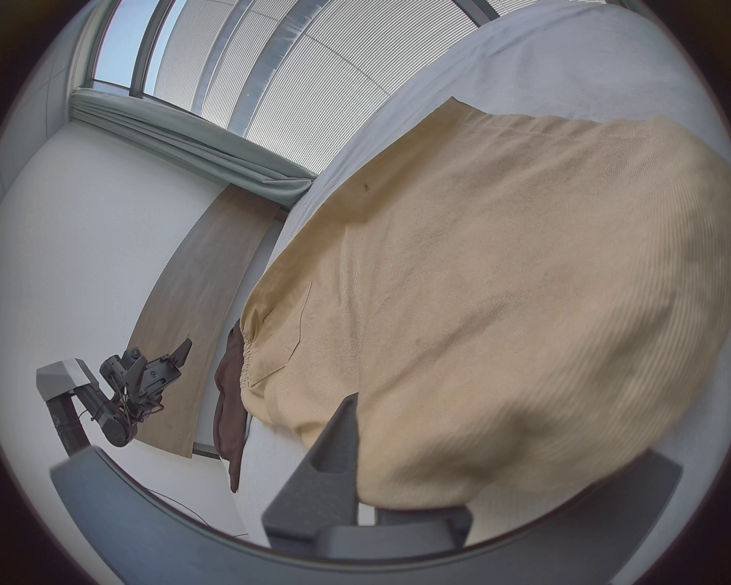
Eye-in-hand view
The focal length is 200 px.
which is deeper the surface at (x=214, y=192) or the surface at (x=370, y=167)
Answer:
That's the surface at (x=214, y=192).
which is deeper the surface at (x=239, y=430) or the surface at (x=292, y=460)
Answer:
That's the surface at (x=239, y=430).
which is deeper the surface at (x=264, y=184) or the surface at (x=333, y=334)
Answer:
That's the surface at (x=264, y=184).
